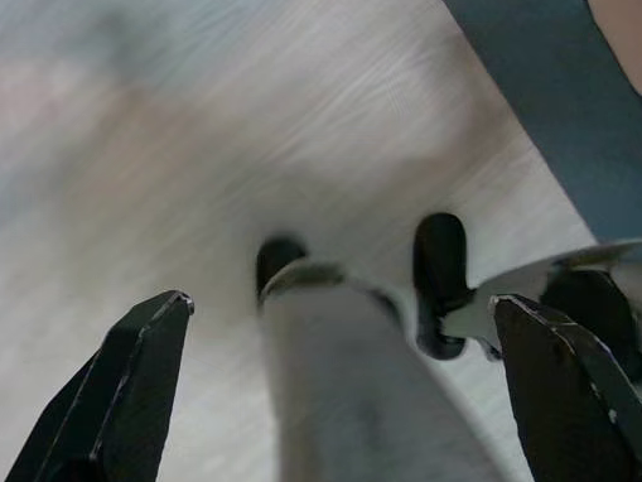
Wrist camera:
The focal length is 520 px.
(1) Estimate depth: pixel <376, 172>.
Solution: Roughly 62.4 cm.
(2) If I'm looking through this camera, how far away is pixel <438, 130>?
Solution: The depth is 62.5 cm.
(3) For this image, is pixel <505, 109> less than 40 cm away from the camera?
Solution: no
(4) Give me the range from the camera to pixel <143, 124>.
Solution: That's 59.2 cm.
